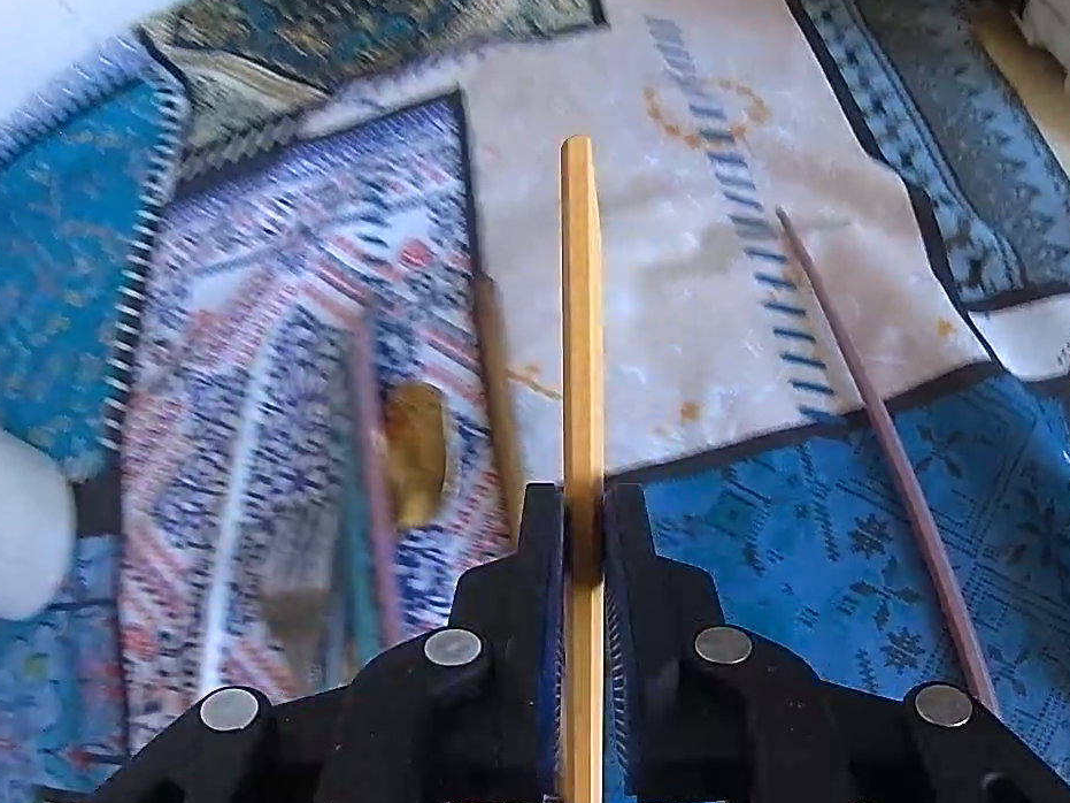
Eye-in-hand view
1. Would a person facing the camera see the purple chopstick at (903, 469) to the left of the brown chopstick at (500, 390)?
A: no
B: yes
B
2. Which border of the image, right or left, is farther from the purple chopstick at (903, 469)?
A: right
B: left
B
